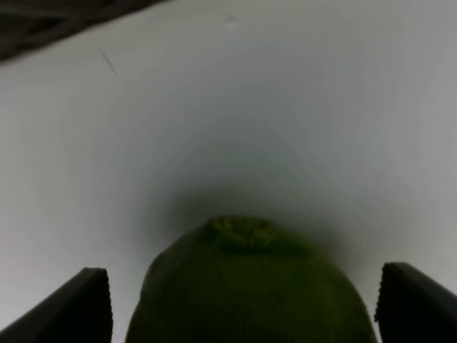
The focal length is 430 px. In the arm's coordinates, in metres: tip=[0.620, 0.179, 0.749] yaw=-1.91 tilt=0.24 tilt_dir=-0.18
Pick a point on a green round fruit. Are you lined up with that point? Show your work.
Green round fruit: at (246, 286)
Where the gripper would land: (244, 280)
Error right in the picture ≈ 0.000 m
Error up in the picture ≈ 0.008 m
Picture right, in the arm's axes = (cos(yaw), sin(yaw)) = (cos(-1.91), sin(-1.91)) = (-0.333, -0.943)
Picture up, in the arm's axes = (-sin(yaw), cos(yaw)) = (0.943, -0.333)
Move = error right · picture right + error up · picture up = 0.000 · (-0.333, -0.943) + 0.008 · (0.943, -0.333) = (0.008, -0.003) m
New position = tip + move = (0.620, 0.179) + (0.008, -0.003) = (0.628, 0.176) m
Distance to move = √(0.008² + (-0.003)²) = 0.009 m
Lined up (within 0.02 m)? 0.009 < 0.02, so yes
